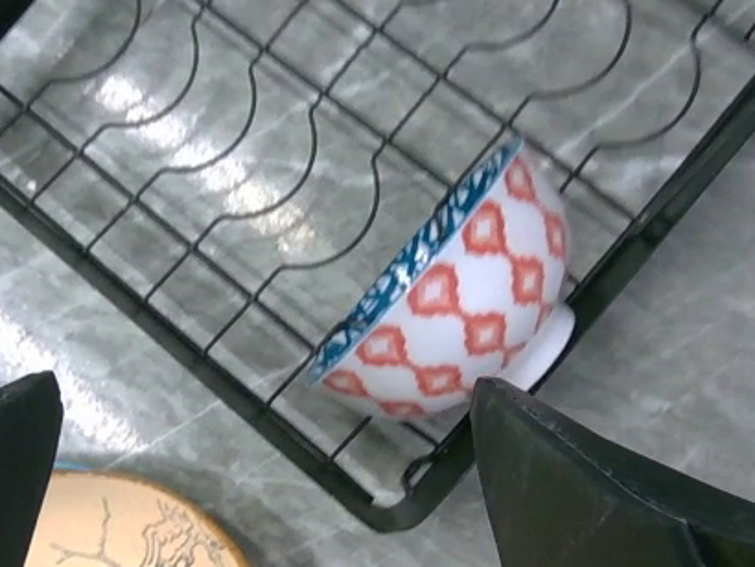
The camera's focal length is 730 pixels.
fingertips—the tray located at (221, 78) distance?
I estimate 240mm.

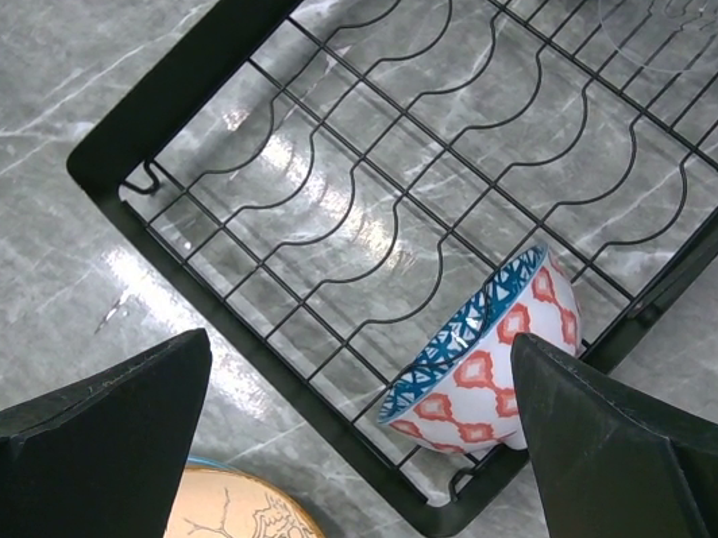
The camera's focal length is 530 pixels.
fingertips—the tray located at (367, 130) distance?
I estimate 231mm.

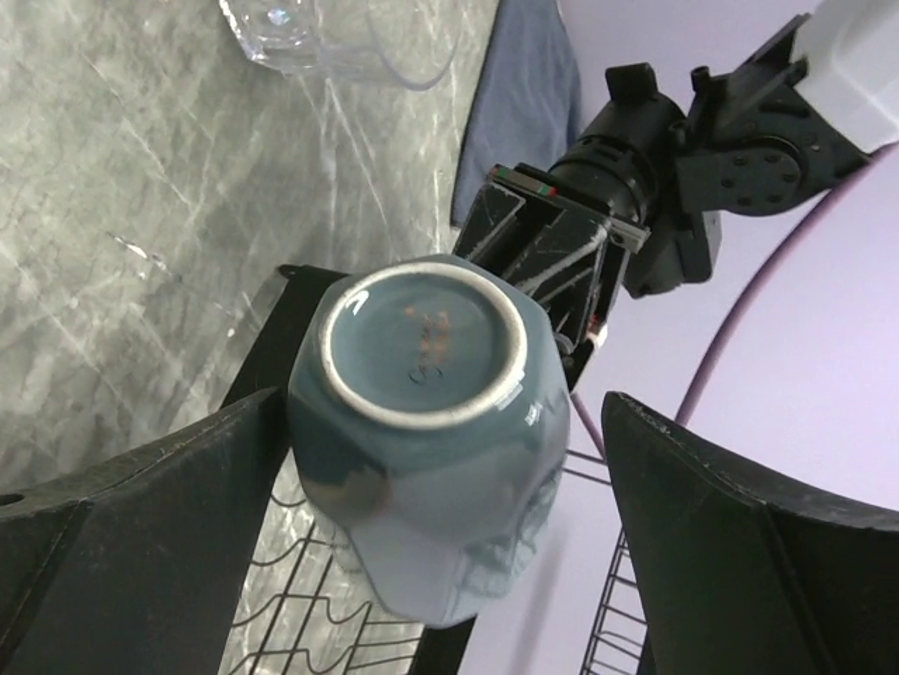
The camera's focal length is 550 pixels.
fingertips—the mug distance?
I estimate 33mm.

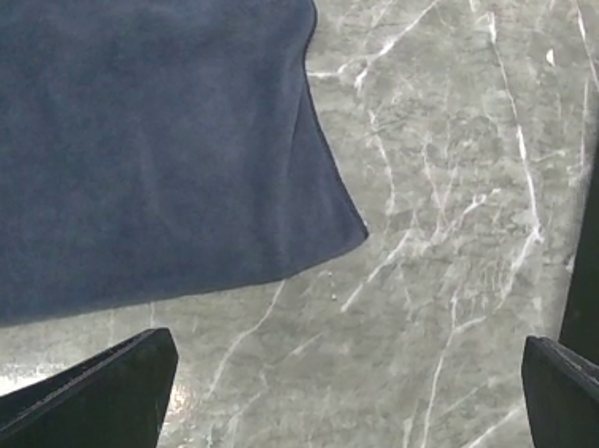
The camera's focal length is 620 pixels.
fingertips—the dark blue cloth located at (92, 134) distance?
I estimate 312mm.

